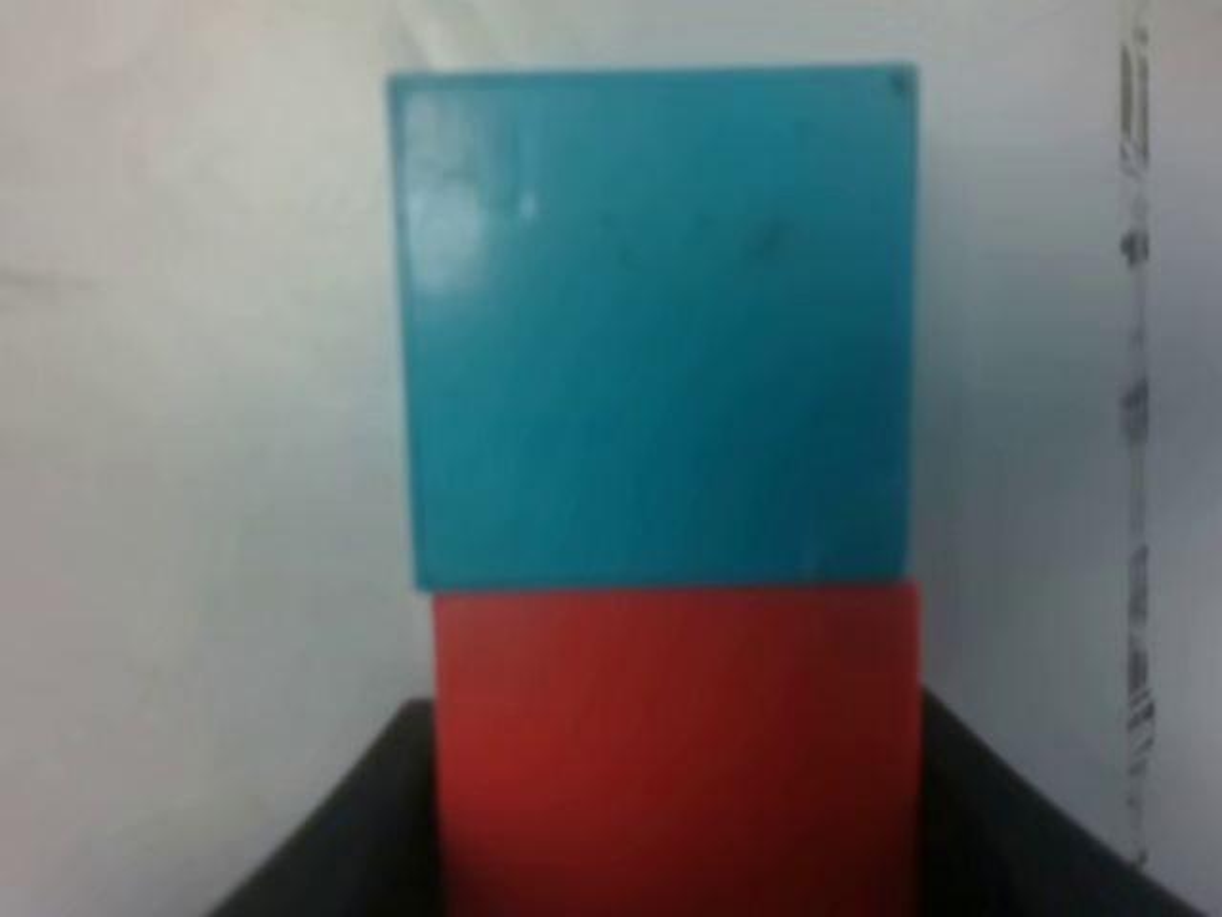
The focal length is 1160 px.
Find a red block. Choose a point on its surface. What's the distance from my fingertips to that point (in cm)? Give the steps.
Where the fingertips would meet: at (639, 750), depth ≈ 12.0 cm
Red block: at (678, 747), depth ≈ 10.2 cm
Ahead = object depth - fingertip depth = 10.2 - 12.0 = -1.8 cm
Right of the fingertips ≈ 0.3 cm
Down from the fingertips ≈ -0.5 cm
Straight-line distance = √(ahead² + right² + down²) = √((-1.8)² + 0.3² + (-0.5)²) = 1.9 cm
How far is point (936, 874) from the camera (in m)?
0.103
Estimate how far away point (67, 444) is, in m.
0.124
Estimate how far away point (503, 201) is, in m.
0.091
